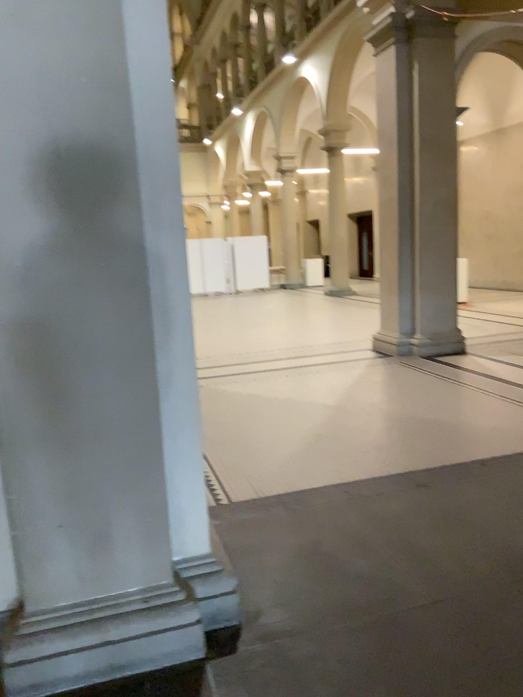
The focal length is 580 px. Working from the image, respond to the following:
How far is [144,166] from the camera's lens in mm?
2119

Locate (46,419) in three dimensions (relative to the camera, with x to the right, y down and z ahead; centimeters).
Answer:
(-75, 28, 204)

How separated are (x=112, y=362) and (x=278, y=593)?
1.33m

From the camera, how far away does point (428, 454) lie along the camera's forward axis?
412cm

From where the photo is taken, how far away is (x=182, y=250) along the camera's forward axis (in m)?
2.25

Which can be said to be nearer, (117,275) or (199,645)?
(117,275)

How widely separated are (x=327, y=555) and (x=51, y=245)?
6.46ft

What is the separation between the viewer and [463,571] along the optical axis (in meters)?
2.68

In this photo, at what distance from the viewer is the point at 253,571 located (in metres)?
2.78

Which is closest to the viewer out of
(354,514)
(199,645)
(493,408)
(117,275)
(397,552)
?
(117,275)

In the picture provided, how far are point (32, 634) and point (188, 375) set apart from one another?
1096 millimetres

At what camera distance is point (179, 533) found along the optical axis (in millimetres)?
2379

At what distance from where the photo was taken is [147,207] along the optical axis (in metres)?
2.16

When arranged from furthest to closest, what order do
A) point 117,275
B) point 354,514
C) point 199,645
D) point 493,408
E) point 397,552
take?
point 493,408
point 354,514
point 397,552
point 199,645
point 117,275

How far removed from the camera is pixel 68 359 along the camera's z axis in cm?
204

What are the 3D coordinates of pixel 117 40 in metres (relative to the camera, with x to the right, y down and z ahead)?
(-0.48, -1.01, 1.95)

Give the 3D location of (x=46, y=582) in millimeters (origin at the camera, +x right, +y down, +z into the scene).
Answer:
(-785, 887, 2127)

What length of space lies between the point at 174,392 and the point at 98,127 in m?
1.01

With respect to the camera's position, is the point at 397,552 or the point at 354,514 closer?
the point at 397,552

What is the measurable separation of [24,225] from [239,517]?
2.10 m

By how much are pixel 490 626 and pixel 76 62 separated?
2.58 meters

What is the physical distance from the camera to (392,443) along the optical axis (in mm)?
4375
